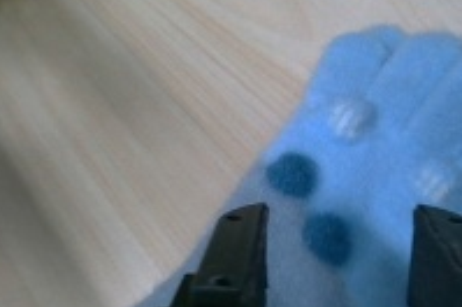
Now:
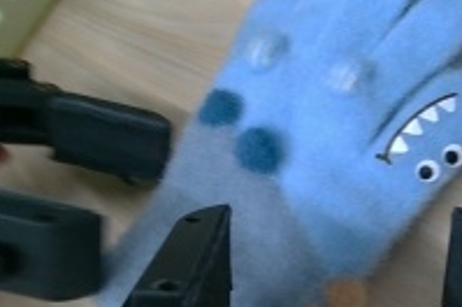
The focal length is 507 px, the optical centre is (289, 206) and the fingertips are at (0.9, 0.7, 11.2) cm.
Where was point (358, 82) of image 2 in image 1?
[448, 195]
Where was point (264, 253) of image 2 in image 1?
out of view
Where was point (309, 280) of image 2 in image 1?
out of view
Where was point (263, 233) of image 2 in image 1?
out of view
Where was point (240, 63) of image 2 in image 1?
[320, 124]
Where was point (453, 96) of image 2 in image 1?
out of view
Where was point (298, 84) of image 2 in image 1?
[382, 173]
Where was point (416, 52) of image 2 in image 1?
out of view
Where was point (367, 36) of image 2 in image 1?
[460, 137]
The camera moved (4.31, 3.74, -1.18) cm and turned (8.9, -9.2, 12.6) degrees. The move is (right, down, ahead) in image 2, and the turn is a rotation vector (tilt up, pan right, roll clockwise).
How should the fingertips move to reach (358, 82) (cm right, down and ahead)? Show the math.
Same point in image 1: (448, 195)
Lens distortion: small
With the camera's turn undone = (448, 195) rotated by (-8.9, 9.2, -12.6) degrees = (545, 229)
Disparity in x = 545 − 358 = 187 px
Pixels from centre = 545 − 289 = 256 px
Depth = (focal length × move right − pixels from centre × move ahead) ÷ disparity = (507 × 4.31 − 256 × (-1.18)) ÷ 187 = (2185.17 − (-302.08)) ÷ 187 = 2487.25 ÷ 187 = 13.3 cm
Right of the camera = (x − centre x) × depth ÷ focal length = (358 − 289) × 13.3 ÷ 507 = 1.8 cm
Down from the camera = (y − centre y) × depth ÷ focal length = (82 − 206) × 13.3 ÷ 507 = -3.3 cm
Offset = (right, down, depth) − fingertips = (1.8, -3.3, 13.3) − (0.9, 0.7, 11.2) = (0.9, -4.0, 2.1) cm
Would the fingertips close on that exact spot? no
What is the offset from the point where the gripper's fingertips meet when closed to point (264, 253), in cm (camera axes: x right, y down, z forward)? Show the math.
Same point in image 1: out of view, so can't triangulate
Depth ≈ 13.2 cm
Right of the camera = (x − centre x) × depth ÷ focal length = (264 − 289) × 13.2 ÷ 507 = -0.7 cm
Down from the camera = (y − centre y) × depth ÷ focal length = (253 − 206) × 13.2 ÷ 507 = 1.2 cm
Offset = (right, down, depth) − fingertips = (-0.7, 1.2, 13.2) − (0.9, 0.7, 11.2) = (-1.6, 0.5, 2.0) cm
Would the fingertips close on that exact spot? no
